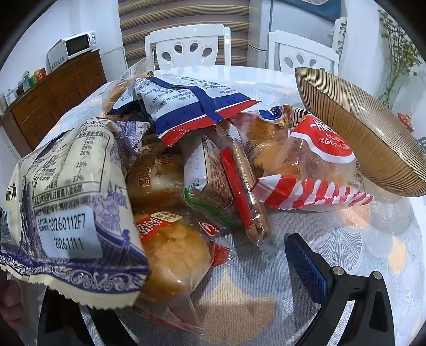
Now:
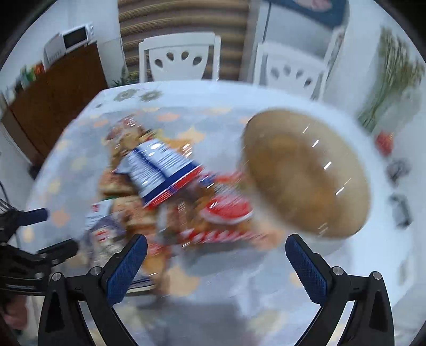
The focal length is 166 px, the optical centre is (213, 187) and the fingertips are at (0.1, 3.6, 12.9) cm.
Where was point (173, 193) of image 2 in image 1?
[217, 124]
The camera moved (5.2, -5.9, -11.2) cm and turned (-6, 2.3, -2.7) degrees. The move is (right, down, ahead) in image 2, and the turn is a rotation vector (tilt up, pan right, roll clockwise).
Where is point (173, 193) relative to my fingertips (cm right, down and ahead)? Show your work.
Match in image 1: (217, 124)
Lens distortion: small
With the camera's turn undone = (217, 124) rotated by (6, -2.3, 2.7) degrees = (214, 103)
Disparity in y = 103 - 193 = -90 px
Pixels from centre = 103 - 187 = -84 px
Depth = (focal length * move down - pixels from centre * move ahead) / disparity = (166 * (-5.9) - (-84) * (-11.2)) / (-90) = (-979.4 - 940.8) / (-90) = -1920.2 / (-90) = 21.3 cm
Right of the camera = (x - centre x) * depth / focal length = (173 - 213) * 21.3 / 166 = -5.1 cm
Down from the camera = (y - centre y) * depth / focal length = (193 - 187) * 21.3 / 166 = 0.8 cm
From the fingertips = (right, down, depth) - fingertips = (-5.1, 0.8, 21.3) - (0.1, 3.6, 12.9) = (-5.2, -2.8, 8.4) cm
Is that point where the fingertips would close? no
